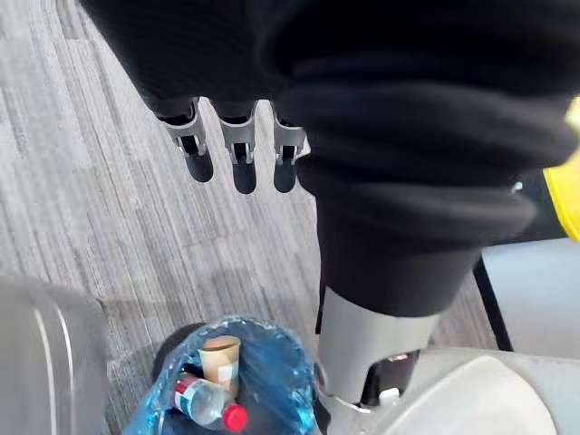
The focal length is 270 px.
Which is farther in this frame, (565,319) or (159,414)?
(565,319)

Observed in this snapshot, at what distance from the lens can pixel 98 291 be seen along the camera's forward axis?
0.480 m

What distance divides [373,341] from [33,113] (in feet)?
2.228

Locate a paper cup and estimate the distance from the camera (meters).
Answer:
(219,362), 0.485 meters

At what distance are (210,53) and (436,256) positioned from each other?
0.073 m

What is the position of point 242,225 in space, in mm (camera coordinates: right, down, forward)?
(-127, -1, 633)

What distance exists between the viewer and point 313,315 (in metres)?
0.689

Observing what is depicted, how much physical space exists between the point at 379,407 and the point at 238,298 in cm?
54.8

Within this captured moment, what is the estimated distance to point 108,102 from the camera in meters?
0.543

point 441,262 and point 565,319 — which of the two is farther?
point 565,319

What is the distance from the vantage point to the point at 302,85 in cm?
5.8

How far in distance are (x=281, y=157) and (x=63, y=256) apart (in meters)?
0.507

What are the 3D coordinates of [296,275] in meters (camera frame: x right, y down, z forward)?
(-0.001, 0.126, 0.683)

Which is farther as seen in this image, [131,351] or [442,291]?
[131,351]

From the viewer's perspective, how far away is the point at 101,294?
480mm

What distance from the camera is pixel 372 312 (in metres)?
0.069

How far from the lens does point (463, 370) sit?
1.351 feet

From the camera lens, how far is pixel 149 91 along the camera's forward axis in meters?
0.094
